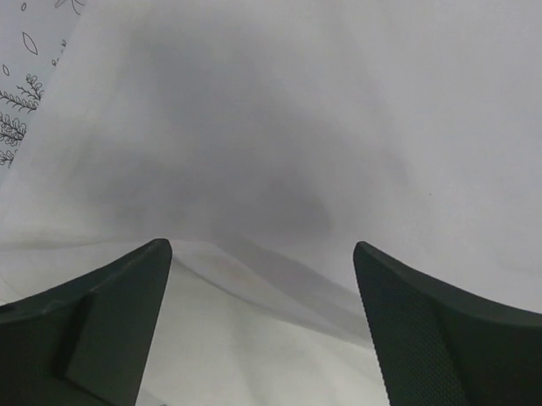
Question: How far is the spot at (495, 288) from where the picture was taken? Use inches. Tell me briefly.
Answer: Along the camera's viewing axis, the spot at (495, 288) is 7.3 inches out.

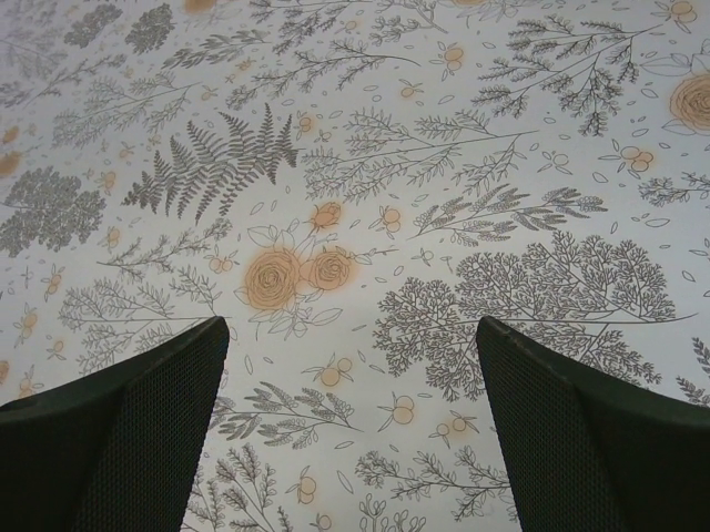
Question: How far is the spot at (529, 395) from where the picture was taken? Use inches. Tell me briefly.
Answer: Along the camera's viewing axis, the spot at (529, 395) is 4.1 inches out.

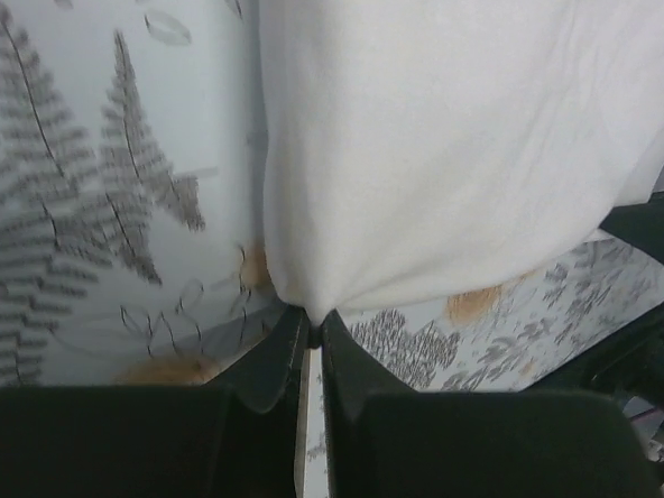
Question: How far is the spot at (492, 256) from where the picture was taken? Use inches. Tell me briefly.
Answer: Along the camera's viewing axis, the spot at (492, 256) is 6.9 inches out.

